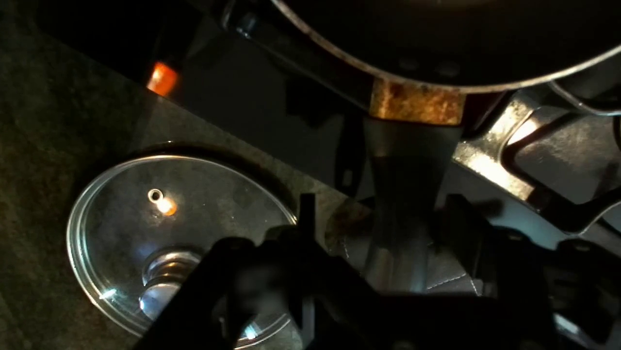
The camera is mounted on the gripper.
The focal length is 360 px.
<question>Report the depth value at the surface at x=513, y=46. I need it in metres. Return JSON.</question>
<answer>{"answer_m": 0.151}</answer>
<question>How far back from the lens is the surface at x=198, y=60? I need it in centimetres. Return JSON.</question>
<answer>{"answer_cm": 23.2}</answer>
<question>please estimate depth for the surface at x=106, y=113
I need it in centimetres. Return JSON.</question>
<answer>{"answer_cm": 25.4}</answer>
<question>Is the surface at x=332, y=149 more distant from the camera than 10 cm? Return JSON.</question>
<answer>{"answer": true}</answer>
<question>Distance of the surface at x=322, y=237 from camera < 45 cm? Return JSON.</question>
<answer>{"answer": true}</answer>
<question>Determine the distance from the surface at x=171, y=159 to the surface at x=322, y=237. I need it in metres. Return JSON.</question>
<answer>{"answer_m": 0.129}</answer>
